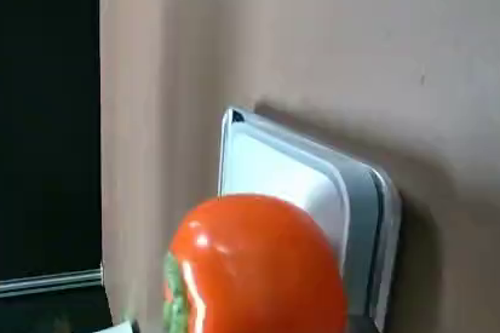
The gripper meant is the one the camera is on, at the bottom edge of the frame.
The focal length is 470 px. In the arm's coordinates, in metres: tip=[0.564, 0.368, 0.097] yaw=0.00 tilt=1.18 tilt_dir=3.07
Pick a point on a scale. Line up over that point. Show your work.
Scale: at (314, 183)
Spot straight below the gripper: (257, 311)
Offset right in the image ≈ -0.042 m (measured parallel to the ground, though from here the point appears right of the landing spot)
Offset up in the image ≈ 0.038 m
Image right, in the arm's axes = (cos(yaw), sin(yaw)) = (cos(0.00), sin(0.00)) = (1.000, 0.000)
Image up, in the arm's axes = (-sin(yaw), cos(yaw)) = (0.000, 1.000)
Move = offset right · image right + offset up · image up = -0.042 · (1.000, 0.000) + 0.038 · (0.000, 1.000) = (-0.042, 0.038) m
Target = tip + move = (0.564, 0.368) + (-0.042, 0.038) = (0.522, 0.406) m
Distance to move = √((-0.042)² + 0.038²) = 0.057 m
Already lined up (within 0.02 m)? 0.057 ≥ 0.02, so no
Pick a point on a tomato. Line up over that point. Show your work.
Tomato: at (256, 294)
Spot straight below the gripper: (257, 311)
Offset right in the image ≈ 0.000 m
Offset up in the image ≈ 0.005 m
Image right, in the arm's axes = (cos(yaw), sin(yaw)) = (cos(0.00), sin(0.00)) = (1.000, 0.000)
Image up, in the arm's axes = (-sin(yaw), cos(yaw)) = (0.000, 1.000)
Move = offset right · image right + offset up · image up = 0.000 · (1.000, 0.000) + 0.005 · (0.000, 1.000) = (0.000, 0.005) m
Target = tip + move = (0.564, 0.368) + (0.000, 0.005) = (0.564, 0.373) m
Distance to move = √(0.000² + 0.005²) = 0.005 m
Already lined up (within 0.02 m)? 0.005 < 0.02, so yes
